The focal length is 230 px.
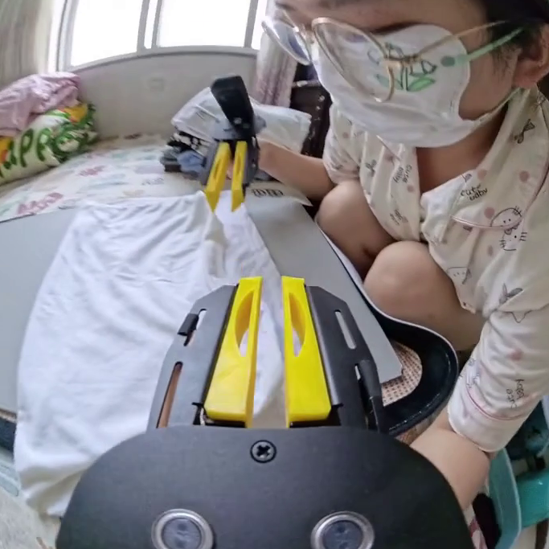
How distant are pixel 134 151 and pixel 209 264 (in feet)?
4.324

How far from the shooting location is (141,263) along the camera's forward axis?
0.399m

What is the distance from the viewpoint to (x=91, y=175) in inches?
32.14

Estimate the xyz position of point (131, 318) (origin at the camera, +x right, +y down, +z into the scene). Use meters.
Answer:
(-0.226, 0.070, 0.310)

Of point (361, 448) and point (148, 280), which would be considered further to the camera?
point (148, 280)

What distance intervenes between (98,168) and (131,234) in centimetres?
89.6

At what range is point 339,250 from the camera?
523mm

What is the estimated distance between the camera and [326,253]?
0.509 m

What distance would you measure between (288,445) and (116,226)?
0.603 m

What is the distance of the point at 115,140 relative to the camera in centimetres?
138.8

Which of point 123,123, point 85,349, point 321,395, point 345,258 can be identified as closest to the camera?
point 321,395

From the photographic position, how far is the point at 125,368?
0.834 ft

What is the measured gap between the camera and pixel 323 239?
0.552m

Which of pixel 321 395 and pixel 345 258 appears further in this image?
pixel 345 258

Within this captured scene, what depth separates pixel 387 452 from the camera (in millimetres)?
43

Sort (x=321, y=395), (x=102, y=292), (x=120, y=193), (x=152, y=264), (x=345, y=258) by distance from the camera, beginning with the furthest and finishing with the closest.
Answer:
(x=120, y=193), (x=345, y=258), (x=152, y=264), (x=102, y=292), (x=321, y=395)

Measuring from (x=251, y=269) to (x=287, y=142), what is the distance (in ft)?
1.894

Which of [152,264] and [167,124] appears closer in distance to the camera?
[152,264]

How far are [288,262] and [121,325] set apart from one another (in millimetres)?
329

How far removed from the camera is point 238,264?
0.442m

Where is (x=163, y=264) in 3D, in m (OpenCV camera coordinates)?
(-0.215, -0.019, 0.406)

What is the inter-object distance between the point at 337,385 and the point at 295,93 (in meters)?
1.584

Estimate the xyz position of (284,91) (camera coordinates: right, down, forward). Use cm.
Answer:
(7.1, -122.0, 121.6)
